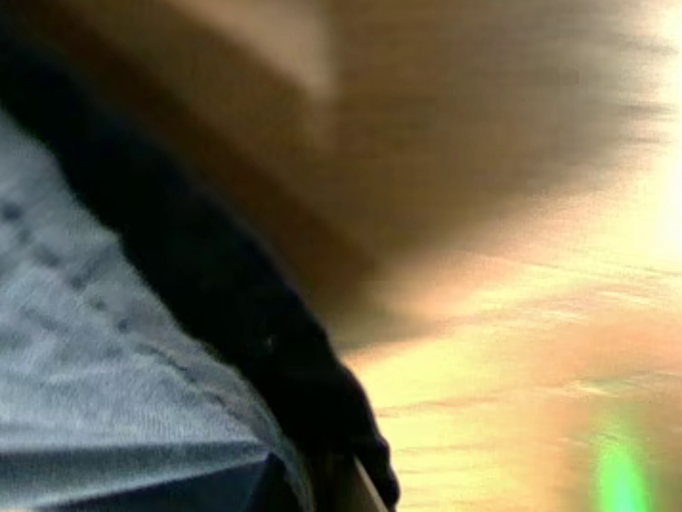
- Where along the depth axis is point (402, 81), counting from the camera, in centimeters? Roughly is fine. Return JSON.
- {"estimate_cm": 6}
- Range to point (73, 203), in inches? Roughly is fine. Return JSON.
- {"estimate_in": 3}
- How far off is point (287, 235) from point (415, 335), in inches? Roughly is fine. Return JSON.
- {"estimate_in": 1}
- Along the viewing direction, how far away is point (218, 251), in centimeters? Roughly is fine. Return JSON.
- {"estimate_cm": 9}
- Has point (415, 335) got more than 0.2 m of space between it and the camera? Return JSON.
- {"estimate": false}
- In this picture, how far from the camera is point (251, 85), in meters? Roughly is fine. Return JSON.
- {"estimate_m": 0.07}
